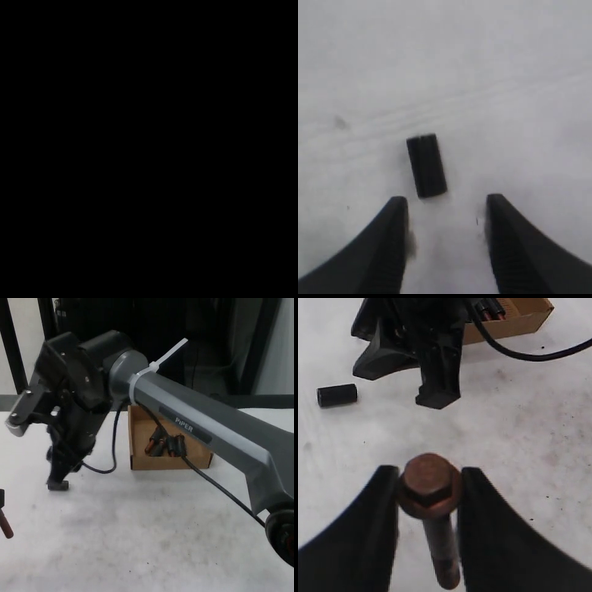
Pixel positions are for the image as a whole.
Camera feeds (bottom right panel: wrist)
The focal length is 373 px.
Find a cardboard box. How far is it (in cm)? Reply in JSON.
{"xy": [525, 305], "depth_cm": 49.1}
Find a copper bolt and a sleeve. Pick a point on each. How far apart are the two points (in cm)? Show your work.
Copper bolt: at (438, 539), depth ≈ 12.5 cm
Sleeve: at (337, 395), depth ≈ 33.9 cm
Difference across the image ≈ 9.5 cm
Depth difference = 33.9 - 12.5 = 21.4 cm
Total distance = √(difference across the image² + depth difference²) = √(9.5² + 21.4²) = 23.4 cm
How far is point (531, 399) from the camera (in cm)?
41.1
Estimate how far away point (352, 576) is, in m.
0.06
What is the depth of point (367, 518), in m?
0.08
